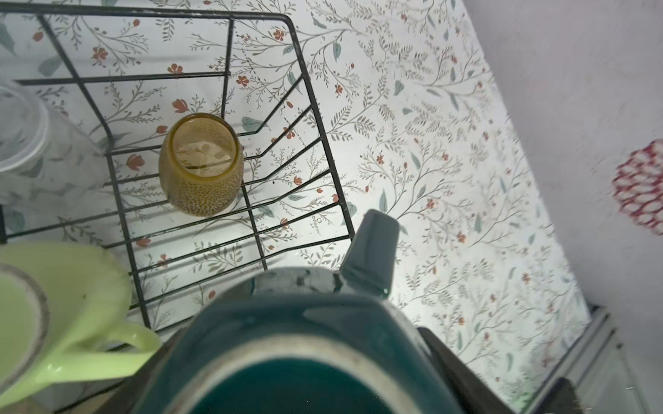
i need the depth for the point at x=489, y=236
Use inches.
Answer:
about 18 in
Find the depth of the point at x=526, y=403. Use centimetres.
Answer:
about 44 cm
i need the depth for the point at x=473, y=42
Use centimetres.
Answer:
about 56 cm
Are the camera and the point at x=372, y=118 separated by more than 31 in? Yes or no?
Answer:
no
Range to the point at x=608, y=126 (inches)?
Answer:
about 20 in
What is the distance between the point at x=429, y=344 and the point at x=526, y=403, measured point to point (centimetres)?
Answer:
about 51 cm
